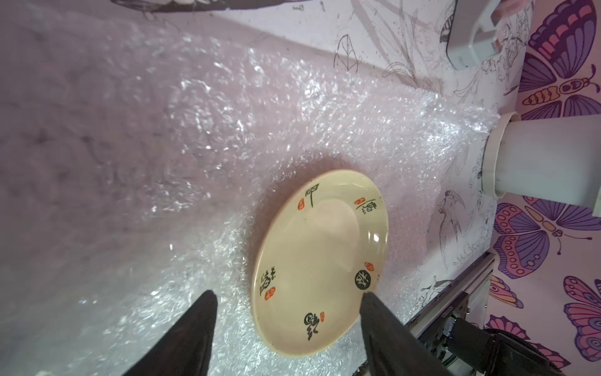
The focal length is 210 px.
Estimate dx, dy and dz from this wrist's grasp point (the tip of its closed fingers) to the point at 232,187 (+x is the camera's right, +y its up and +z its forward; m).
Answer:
(-0.039, 0.048, 0.044)

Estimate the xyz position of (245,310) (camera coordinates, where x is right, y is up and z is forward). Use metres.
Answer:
(-0.035, -0.089, 0.159)

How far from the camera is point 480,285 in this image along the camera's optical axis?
1.666ft

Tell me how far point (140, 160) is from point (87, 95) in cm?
3.3

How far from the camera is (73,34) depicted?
0.090m

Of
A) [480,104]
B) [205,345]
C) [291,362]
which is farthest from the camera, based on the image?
[480,104]

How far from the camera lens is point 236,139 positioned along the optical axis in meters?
0.135

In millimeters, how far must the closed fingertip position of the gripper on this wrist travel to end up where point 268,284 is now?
74

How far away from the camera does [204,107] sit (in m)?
0.122

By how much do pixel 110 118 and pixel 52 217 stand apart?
4.9 centimetres

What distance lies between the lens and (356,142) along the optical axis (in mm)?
195

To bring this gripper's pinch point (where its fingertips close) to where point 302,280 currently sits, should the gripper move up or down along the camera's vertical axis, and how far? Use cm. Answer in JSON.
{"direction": "down", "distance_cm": 2.9}

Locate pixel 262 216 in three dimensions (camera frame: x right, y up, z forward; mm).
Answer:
(-22, -22, 155)

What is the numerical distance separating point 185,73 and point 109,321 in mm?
133

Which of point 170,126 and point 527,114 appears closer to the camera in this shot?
point 170,126

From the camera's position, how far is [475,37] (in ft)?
0.793

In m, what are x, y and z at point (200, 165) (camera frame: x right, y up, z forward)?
(-0.055, 0.011, 0.126)

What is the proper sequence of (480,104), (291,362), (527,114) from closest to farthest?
(291,362) < (480,104) < (527,114)

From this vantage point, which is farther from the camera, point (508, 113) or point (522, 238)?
point (522, 238)

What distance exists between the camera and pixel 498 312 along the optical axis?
578mm

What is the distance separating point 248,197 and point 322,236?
0.082 meters

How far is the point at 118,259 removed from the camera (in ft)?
0.366

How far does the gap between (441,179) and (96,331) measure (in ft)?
1.272

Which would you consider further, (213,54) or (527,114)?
(527,114)

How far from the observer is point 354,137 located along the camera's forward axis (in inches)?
7.61

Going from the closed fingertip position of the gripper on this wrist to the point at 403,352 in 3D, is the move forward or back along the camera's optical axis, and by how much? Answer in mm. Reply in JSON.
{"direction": "back", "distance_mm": 33}
